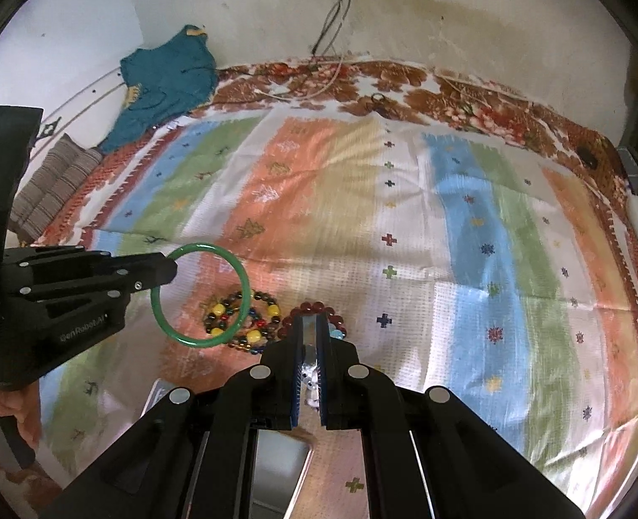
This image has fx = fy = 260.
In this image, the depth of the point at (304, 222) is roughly 345 millimeters.
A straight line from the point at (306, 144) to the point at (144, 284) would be 411 millimeters long.
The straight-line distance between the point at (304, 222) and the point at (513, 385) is 338 millimeters.
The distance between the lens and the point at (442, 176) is 397 millimeters.
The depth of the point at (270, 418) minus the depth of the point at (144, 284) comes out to -62 millimeters.
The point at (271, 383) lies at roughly 75 millimeters from the camera.
